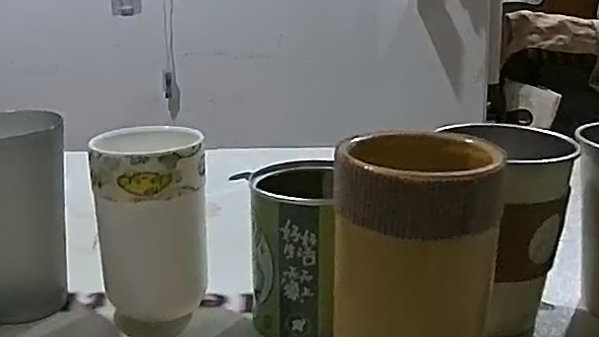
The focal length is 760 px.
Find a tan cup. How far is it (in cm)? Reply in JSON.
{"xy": [413, 280], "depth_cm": 29.1}
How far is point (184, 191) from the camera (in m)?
0.392
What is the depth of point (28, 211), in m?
0.396
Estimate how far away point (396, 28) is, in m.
1.317
